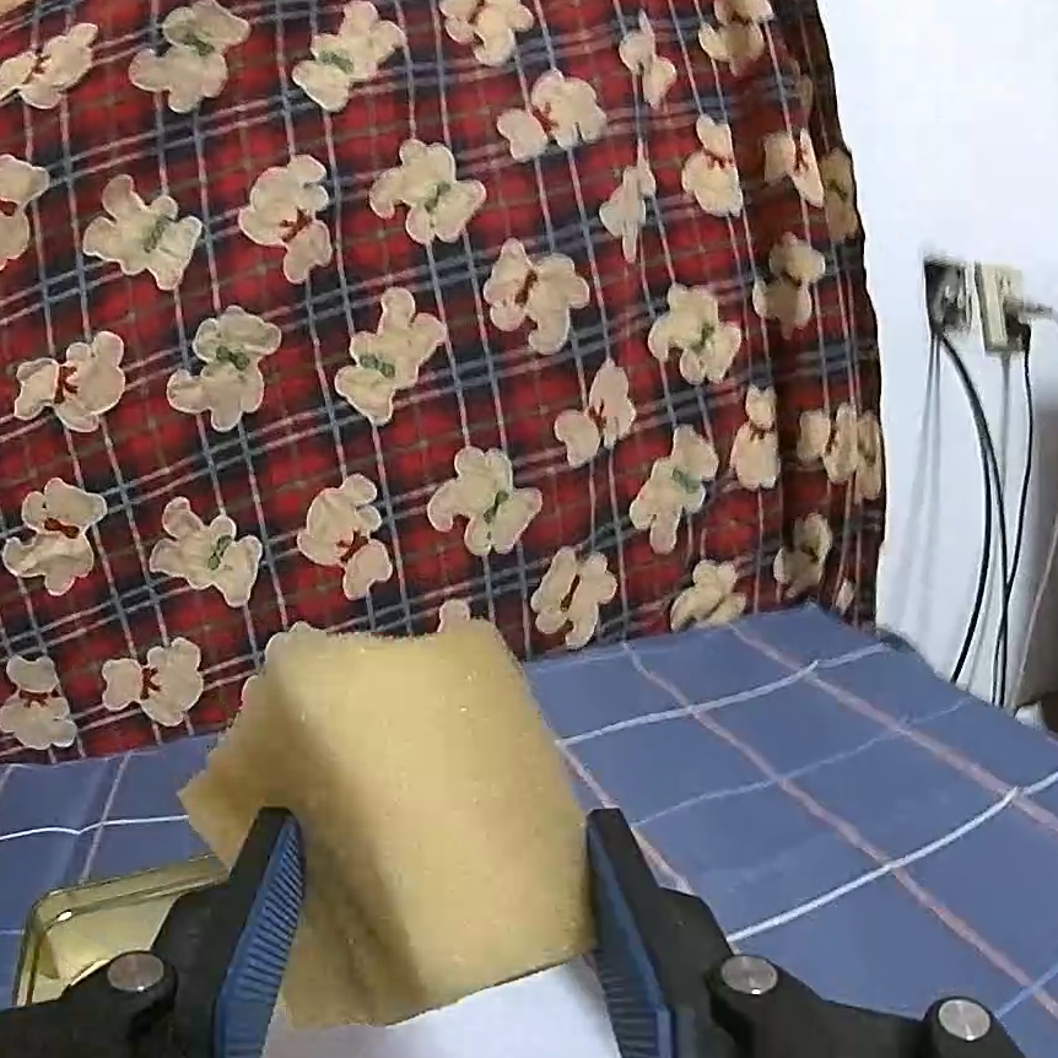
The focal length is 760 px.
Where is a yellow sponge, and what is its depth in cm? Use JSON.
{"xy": [421, 771], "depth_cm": 10.4}
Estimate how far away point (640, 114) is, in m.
0.423
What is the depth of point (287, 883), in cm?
10.5
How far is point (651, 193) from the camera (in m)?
0.451
